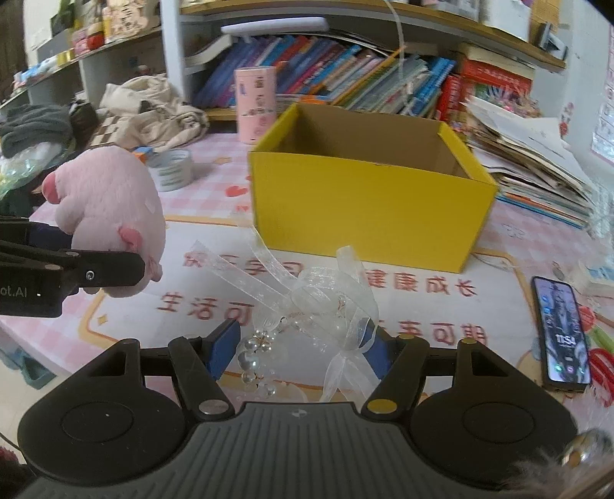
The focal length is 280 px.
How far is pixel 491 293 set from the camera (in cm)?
27.6

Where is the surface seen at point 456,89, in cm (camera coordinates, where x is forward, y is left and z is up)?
(52.6, -38.6, 39.9)

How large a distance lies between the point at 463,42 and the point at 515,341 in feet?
2.25

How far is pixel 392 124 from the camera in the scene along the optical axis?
390 millimetres

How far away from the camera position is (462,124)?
58.8 cm

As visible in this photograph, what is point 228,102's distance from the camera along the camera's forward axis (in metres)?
0.66

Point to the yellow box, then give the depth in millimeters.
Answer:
[365,215], 272 millimeters

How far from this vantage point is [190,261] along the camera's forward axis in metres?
0.31

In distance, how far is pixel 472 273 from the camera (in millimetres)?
300

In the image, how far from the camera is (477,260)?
315mm

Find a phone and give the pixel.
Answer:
[560, 330]

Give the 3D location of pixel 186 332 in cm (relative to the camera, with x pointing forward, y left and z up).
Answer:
(24.6, 10.2, -7.1)

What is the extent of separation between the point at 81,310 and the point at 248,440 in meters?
0.32

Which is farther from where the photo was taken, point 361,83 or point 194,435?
point 361,83

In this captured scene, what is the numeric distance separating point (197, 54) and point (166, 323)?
630mm

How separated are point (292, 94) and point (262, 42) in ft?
0.52

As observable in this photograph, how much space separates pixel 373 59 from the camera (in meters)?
0.53

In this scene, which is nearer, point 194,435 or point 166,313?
point 194,435
